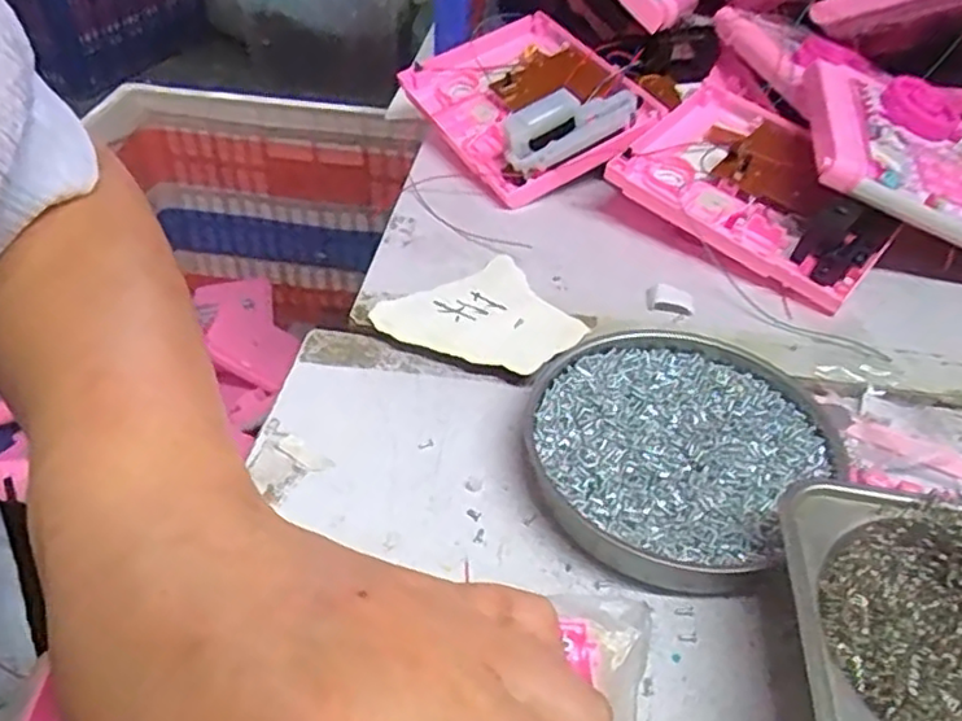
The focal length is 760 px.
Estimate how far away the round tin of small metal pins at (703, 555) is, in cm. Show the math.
Edge pixels: (528, 462), (848, 462)
True size ≈ 14.5 cm
Size in pixels = 848 - 528 = 320 px
Depth = focal length * true size / size in pixels = 760 * 14.5 / 320 = 34.4 cm
